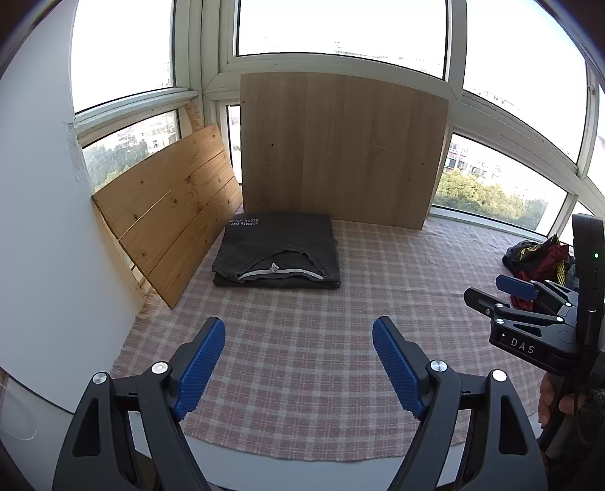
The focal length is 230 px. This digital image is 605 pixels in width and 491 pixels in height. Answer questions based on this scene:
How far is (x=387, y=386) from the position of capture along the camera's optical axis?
35.9cm

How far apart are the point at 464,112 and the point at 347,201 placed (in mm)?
528

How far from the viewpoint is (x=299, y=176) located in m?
0.667

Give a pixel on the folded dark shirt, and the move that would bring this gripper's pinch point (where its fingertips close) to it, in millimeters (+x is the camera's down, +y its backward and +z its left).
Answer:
[278, 251], offset (-45, -437, 51)

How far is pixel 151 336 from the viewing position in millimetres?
410

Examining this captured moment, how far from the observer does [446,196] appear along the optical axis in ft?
2.514

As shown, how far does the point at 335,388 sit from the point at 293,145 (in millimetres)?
613

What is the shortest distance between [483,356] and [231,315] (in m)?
0.591

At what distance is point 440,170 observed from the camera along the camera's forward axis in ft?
2.199

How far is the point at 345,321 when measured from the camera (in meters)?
0.469

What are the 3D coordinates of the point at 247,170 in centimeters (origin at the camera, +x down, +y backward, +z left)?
(-26.3, -66.8, 16.0)

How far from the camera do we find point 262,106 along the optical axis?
561 millimetres

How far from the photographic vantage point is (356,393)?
35.3 centimetres

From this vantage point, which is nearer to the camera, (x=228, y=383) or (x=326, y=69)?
(x=228, y=383)

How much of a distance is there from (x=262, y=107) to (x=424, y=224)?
0.664 m

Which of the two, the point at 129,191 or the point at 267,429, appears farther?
the point at 129,191

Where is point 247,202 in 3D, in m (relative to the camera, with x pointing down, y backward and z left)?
(-0.173, -0.727, 0.169)

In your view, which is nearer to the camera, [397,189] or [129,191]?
[129,191]
